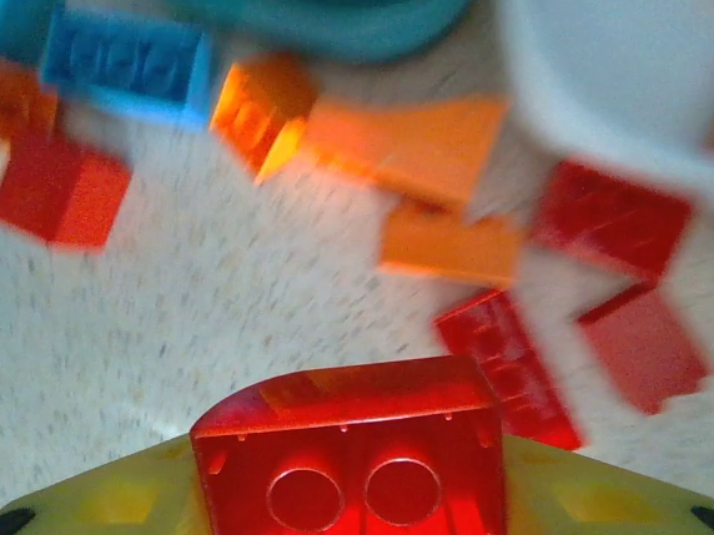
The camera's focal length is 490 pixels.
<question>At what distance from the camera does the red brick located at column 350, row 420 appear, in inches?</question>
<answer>2.7 inches</answer>
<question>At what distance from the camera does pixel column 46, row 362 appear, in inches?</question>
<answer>8.5 inches</answer>
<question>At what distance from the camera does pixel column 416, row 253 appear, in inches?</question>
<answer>6.7 inches</answer>
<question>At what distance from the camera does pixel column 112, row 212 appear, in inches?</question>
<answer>8.3 inches</answer>
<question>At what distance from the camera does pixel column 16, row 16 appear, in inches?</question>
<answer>7.9 inches</answer>
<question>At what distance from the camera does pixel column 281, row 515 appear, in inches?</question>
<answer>2.8 inches</answer>
